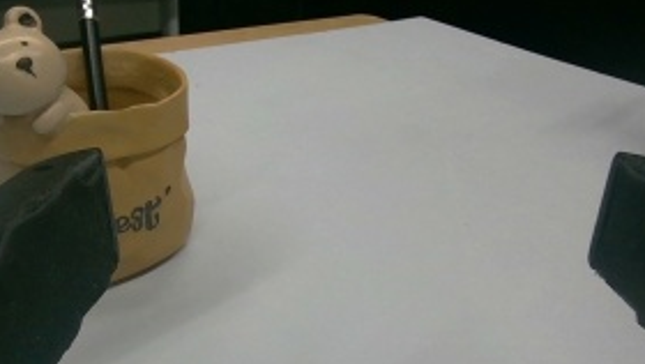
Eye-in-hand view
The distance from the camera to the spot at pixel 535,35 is 94cm.
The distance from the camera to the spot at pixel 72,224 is 7cm.
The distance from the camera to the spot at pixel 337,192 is 29cm.
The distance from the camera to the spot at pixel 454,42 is 63cm.
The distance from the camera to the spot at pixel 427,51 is 58cm.
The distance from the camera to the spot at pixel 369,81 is 46cm.
